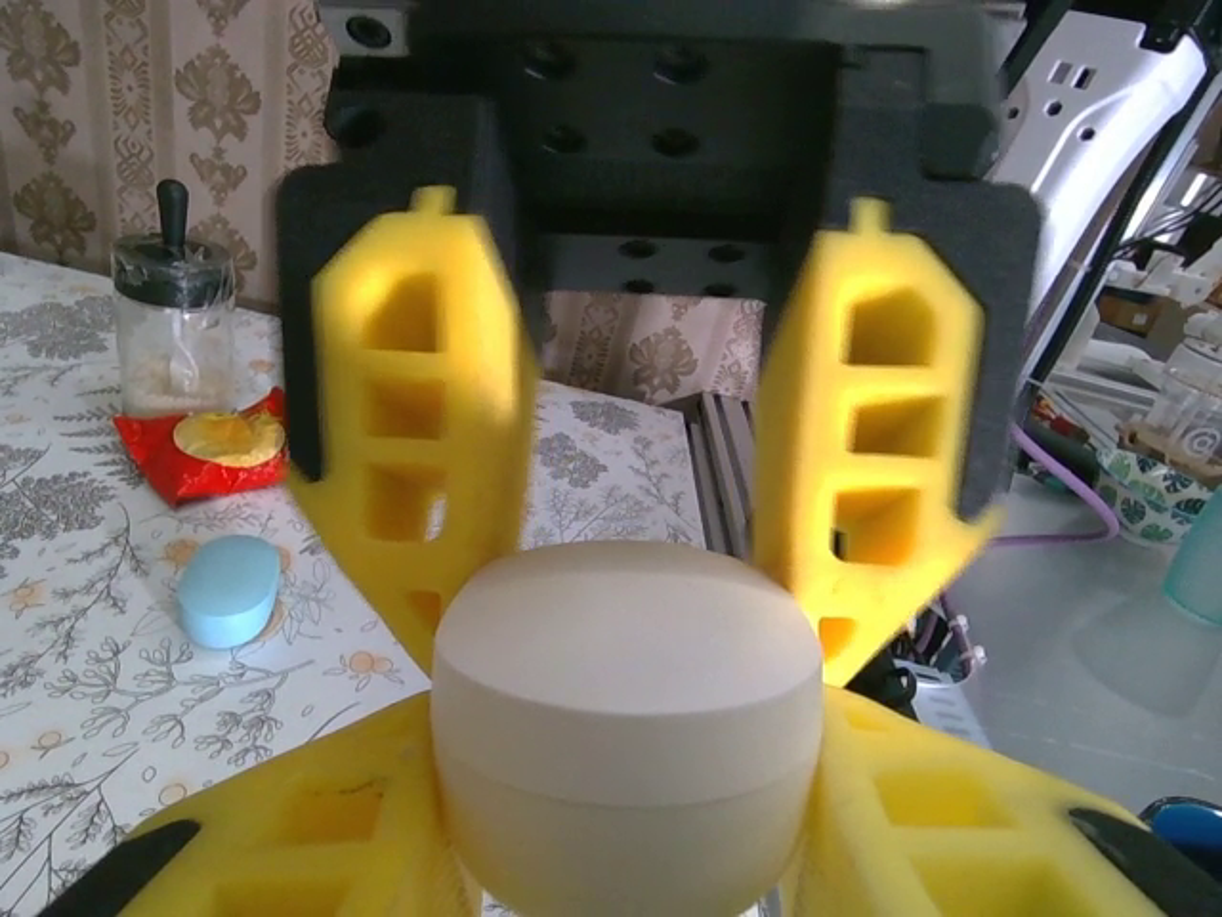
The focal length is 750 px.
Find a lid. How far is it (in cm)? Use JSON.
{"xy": [613, 673], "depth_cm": 6.4}
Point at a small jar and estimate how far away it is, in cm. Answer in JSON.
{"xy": [172, 291], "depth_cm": 42.4}
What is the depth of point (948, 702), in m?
0.44
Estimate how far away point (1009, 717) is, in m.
0.44
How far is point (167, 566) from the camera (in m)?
0.38
